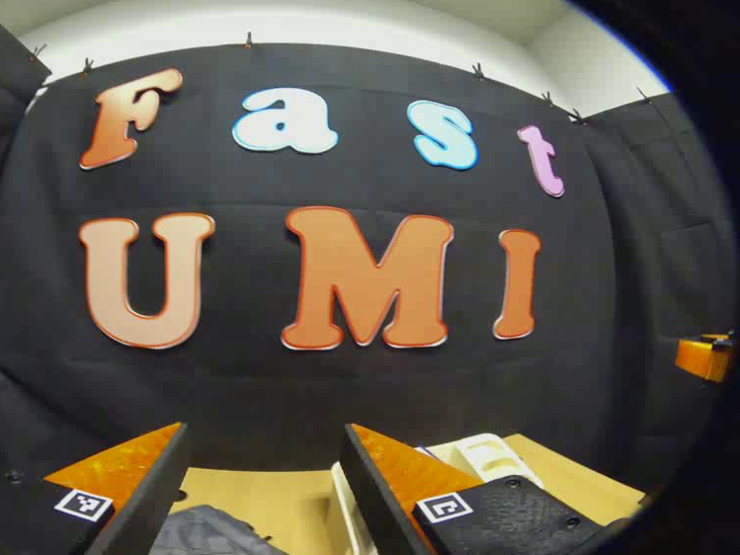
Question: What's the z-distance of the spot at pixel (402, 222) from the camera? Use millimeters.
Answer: 718

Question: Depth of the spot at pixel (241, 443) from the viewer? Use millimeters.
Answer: 597

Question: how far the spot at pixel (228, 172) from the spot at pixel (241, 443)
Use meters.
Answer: 0.719

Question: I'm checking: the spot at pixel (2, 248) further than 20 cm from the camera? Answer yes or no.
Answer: Yes.

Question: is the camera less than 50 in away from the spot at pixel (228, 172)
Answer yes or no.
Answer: Yes.

